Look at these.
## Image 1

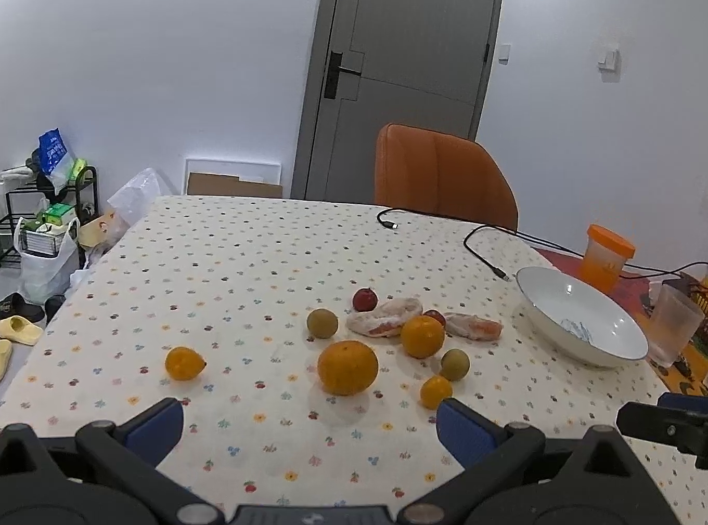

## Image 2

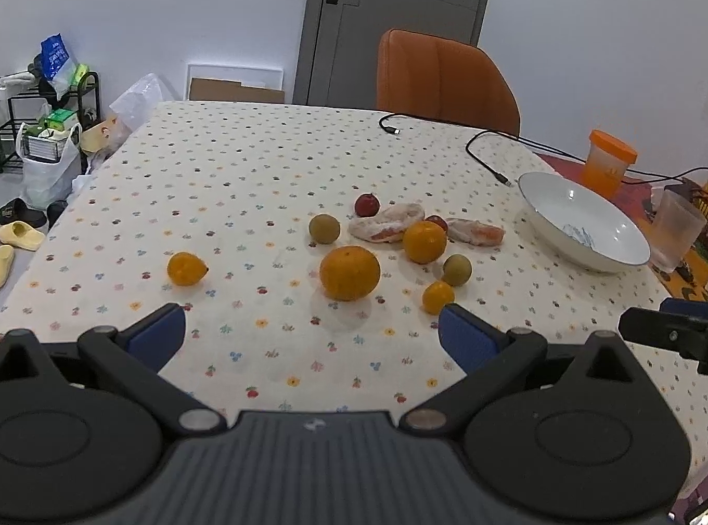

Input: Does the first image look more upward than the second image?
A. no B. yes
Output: B
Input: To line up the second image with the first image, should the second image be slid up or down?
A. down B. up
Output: A
